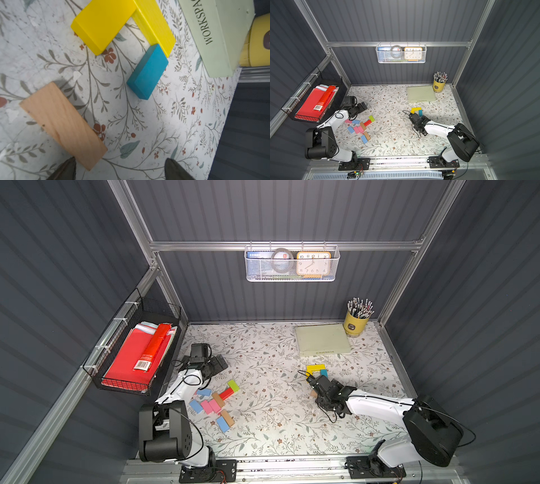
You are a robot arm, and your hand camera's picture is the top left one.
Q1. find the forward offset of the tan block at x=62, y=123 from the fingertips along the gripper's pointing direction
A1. 1.2 centimeters

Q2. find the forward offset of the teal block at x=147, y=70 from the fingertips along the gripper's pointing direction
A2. 7.1 centimeters

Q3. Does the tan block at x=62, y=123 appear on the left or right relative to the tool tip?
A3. left

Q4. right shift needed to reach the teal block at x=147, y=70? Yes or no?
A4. yes

